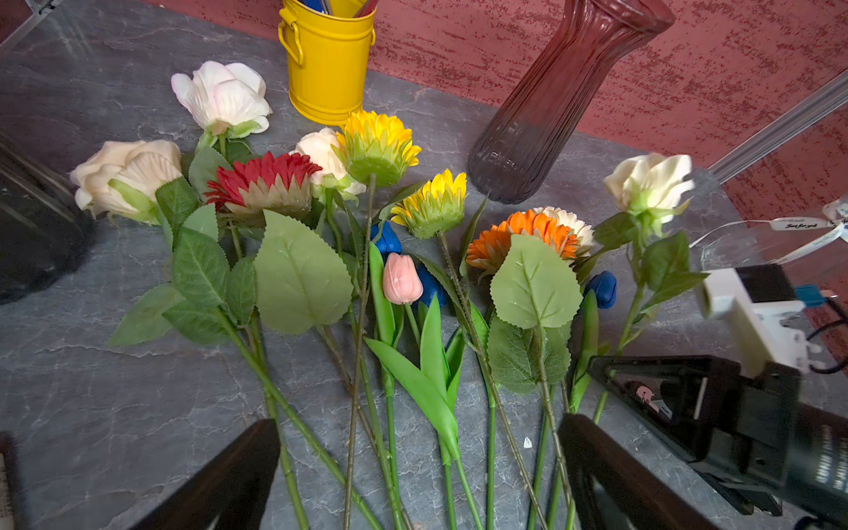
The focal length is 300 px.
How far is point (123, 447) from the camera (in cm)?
18.9
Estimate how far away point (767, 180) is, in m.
0.621
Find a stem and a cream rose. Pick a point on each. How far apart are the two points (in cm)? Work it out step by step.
Stem: pixel (372, 179), depth ≈ 30.1 cm
Cream rose: pixel (130, 164), depth ≈ 22.0 cm
Gap across the image ≈ 16.7 cm
Depth gap = 30.1 − 22.0 = 8.1 cm
Total distance = √(gap across the image² + depth gap²) = √(16.7² + 8.1²) = 18.6 cm
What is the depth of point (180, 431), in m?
0.201
